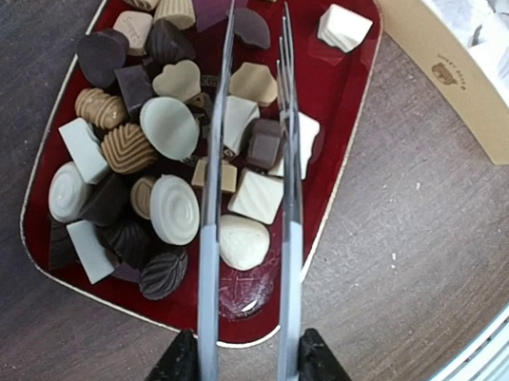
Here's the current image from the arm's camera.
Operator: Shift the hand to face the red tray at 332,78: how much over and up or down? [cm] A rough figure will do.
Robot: 5 cm right, 7 cm up
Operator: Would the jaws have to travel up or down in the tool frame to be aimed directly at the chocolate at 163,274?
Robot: down
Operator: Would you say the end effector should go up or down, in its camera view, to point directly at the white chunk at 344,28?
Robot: up
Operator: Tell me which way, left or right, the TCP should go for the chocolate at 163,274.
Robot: left
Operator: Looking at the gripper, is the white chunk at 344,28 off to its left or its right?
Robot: right
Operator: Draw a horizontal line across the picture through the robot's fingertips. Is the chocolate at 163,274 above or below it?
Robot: above
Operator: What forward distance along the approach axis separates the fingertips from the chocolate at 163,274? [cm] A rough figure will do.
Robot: about 7 cm
